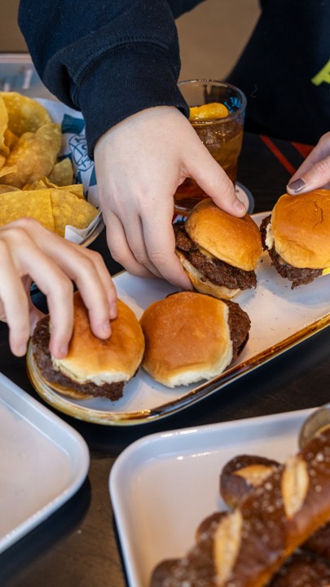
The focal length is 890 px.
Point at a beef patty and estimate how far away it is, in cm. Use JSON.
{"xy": [59, 376], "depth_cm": 55.8}
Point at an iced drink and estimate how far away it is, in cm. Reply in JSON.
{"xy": [213, 132], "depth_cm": 71.6}
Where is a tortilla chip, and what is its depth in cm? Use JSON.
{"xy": [49, 184], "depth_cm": 73.4}
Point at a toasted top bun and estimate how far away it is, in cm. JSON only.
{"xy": [186, 338], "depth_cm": 58.2}
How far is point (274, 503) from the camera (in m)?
0.451
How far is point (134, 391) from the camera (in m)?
0.589
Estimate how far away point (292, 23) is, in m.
0.840
